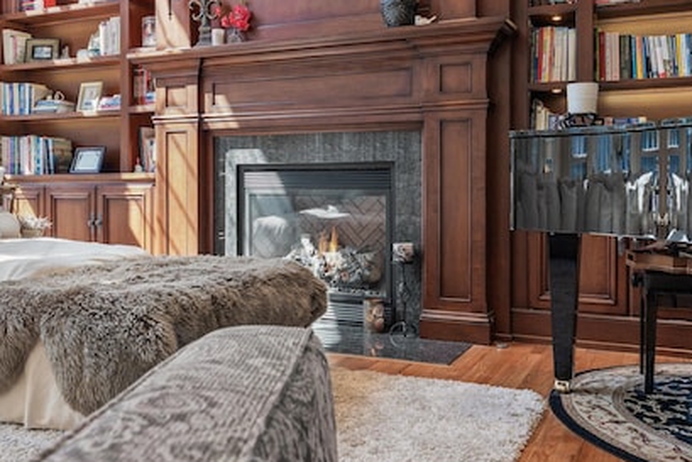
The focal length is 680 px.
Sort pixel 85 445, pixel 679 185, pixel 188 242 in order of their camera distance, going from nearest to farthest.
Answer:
pixel 85 445
pixel 679 185
pixel 188 242

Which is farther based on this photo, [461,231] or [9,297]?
[461,231]

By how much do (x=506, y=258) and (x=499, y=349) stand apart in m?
0.48

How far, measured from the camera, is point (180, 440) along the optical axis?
430mm

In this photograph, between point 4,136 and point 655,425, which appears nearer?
point 655,425

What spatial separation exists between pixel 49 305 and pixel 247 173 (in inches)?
89.5

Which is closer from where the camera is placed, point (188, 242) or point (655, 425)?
point (655, 425)

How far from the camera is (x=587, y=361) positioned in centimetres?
331

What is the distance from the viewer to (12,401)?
7.19ft

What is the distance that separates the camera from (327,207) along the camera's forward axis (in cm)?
406

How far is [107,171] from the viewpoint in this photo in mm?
4940

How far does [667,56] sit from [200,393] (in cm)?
345

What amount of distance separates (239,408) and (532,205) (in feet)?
6.87

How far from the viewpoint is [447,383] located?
280 centimetres

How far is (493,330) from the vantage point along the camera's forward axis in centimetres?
364

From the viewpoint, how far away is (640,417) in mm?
2469

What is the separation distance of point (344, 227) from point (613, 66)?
5.48 feet

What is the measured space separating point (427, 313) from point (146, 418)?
3290 millimetres

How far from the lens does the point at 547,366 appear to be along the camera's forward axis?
10.3 ft

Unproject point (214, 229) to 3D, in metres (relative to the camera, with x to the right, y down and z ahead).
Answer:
(-0.83, -0.01, 4.28)

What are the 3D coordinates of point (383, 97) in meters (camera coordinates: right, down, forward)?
(0.20, -0.73, 3.72)

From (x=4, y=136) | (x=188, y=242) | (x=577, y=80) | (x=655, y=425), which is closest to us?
(x=655, y=425)

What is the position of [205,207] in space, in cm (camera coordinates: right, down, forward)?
(-89, -15, 427)
